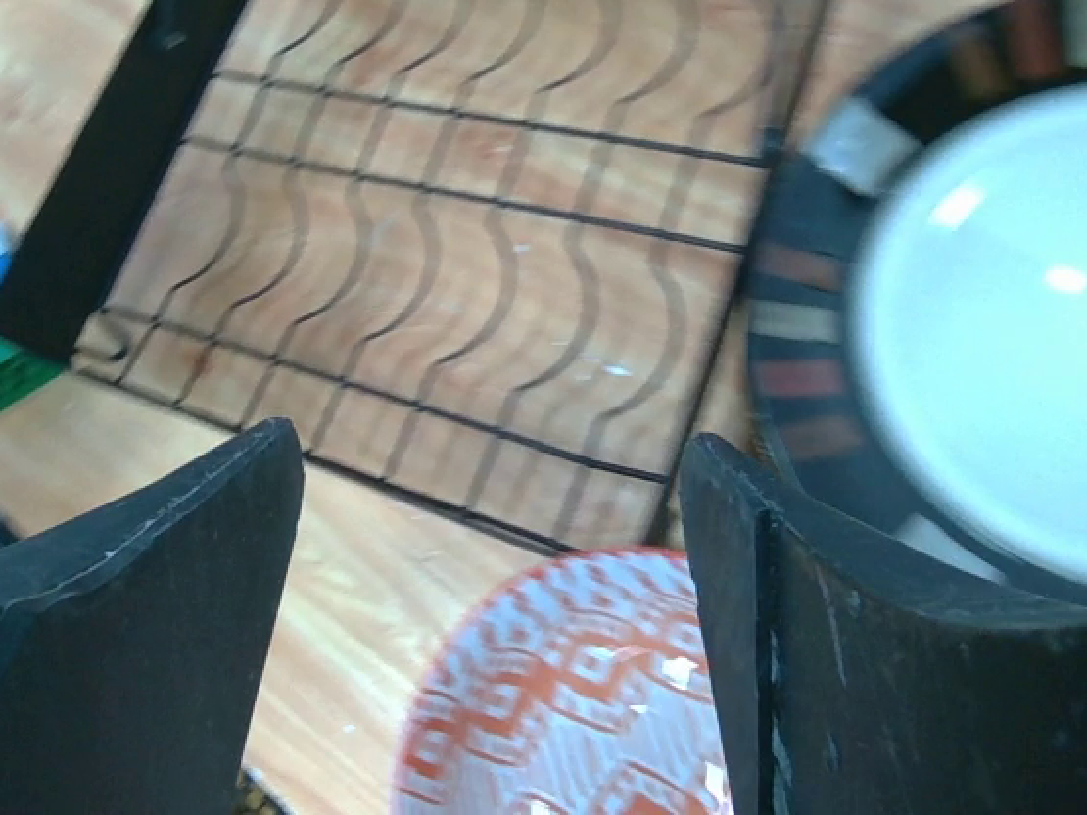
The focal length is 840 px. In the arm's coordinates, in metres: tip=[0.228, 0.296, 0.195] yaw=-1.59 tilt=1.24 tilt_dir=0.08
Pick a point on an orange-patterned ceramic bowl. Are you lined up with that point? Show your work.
Orange-patterned ceramic bowl: pixel (561, 718)
Going straight down, the gripper lands at: (642, 545)
Error right in the picture ~ -0.018 m
Error up in the picture ~ -0.053 m
Picture right, in the arm's axes = (cos(yaw), sin(yaw)) = (cos(-1.59), sin(-1.59)) = (-0.019, -1.000)
Picture up, in the arm's axes = (-sin(yaw), cos(yaw)) = (1.000, -0.019)
Move = error right * picture right + error up * picture up = -0.018 * (-0.019, -1.000) + (-0.053) * (1.000, -0.019) = (-0.053, 0.019) m
Goal = tip + move = (0.228, 0.296) + (-0.053, 0.019) = (0.175, 0.315) m
Distance to move = sqrt((-0.053)**2 + 0.019**2) = 0.056 m
Lined up (within 0.02 m)? 0.056 >= 0.02, so no
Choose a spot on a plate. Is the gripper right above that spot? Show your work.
Plate: pixel (1056, 267)
Going straight down, the gripper lands at: (642, 545)
Error right in the picture ~ 0.139 m
Error up in the picture ~ 0.076 m
Picture right, in the arm's axes = (cos(yaw), sin(yaw)) = (cos(-1.59), sin(-1.59)) = (-0.019, -1.000)
Picture up, in the arm's axes = (-sin(yaw), cos(yaw)) = (1.000, -0.019)
Move = error right * picture right + error up * picture up = 0.139 * (-0.019, -1.000) + 0.076 * (1.000, -0.019) = (0.073, -0.140) m
Goal = tip + move = (0.228, 0.296) + (0.073, -0.140) = (0.301, 0.156) m
Distance to move = sqrt(0.073**2 + (-0.140)**2) = 0.158 m
Lined up (within 0.02 m)? 0.158 >= 0.02, so no
